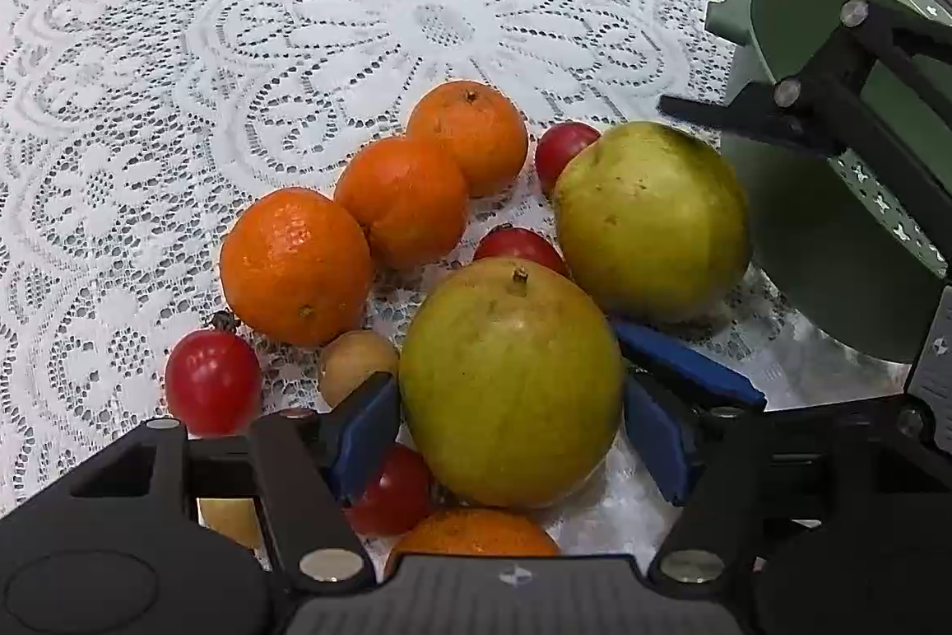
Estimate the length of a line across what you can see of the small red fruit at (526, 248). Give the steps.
Actual size ≈ 2.6 cm
Opposite edges: (482, 240), (560, 255)
Size in pixels = √((560 − 482)² + (255 − 240)²) = 79 px
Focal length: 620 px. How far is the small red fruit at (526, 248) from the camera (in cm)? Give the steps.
Distance = focal length × actual size / size in pixels = 620 × 2.6 / 79 = 20.4 cm
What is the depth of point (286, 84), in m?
0.25
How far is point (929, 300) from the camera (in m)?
0.16
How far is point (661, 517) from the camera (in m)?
0.18
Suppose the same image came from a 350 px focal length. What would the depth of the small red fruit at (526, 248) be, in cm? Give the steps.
Distance = focal length × actual size / size in pixels = 350 × 2.6 / 79 = 11.5 cm
